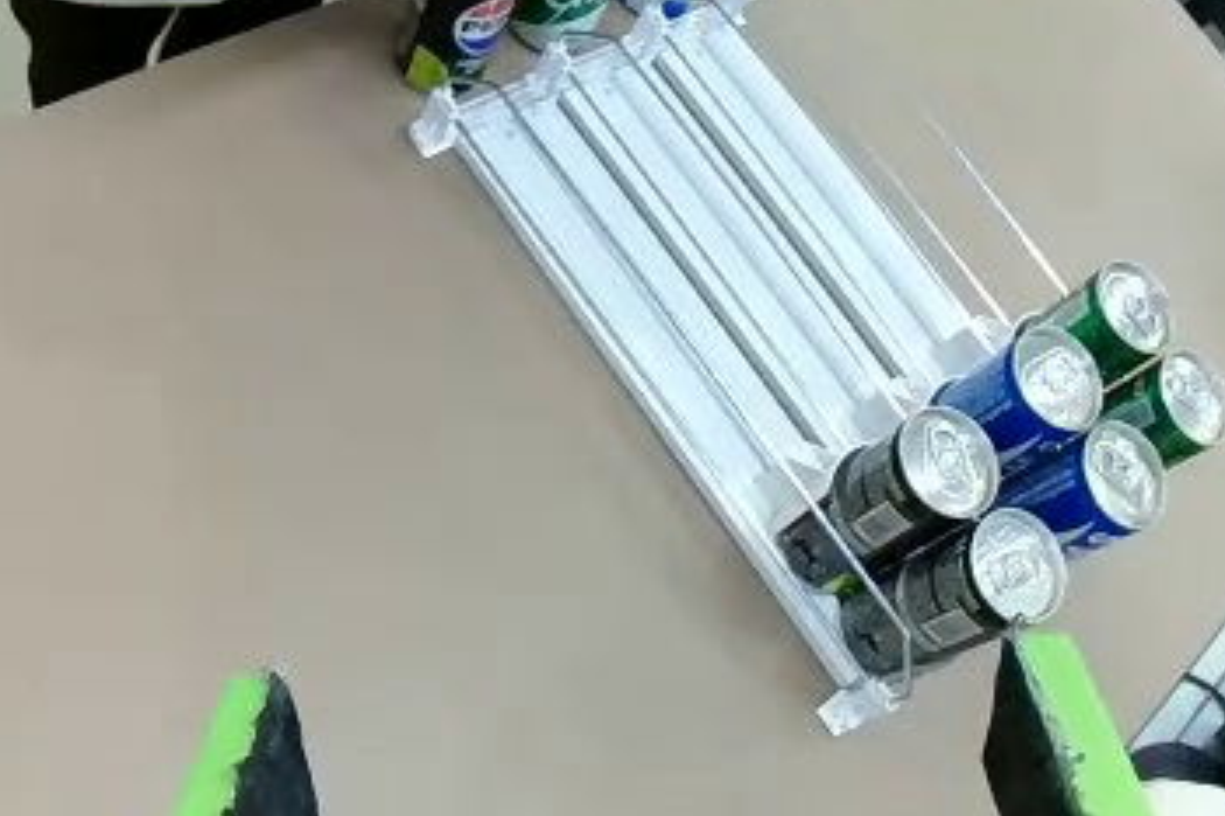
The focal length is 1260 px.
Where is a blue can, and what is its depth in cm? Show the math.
Location: (1037, 393)
Opposite edges: (999, 358), (1060, 444)
Size in pixels = sqrt((1060 - 999)^2 + (444 - 358)^2) = 105 px
Physical size: about 4.8 cm
Distance = focal length * physical size / size in pixels = 1260 * 4.8 / 105 = 57.6 cm
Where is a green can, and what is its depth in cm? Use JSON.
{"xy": [1177, 400], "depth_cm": 57.4}
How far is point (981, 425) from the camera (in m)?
0.57
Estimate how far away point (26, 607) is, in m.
0.50
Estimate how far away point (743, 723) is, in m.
0.59
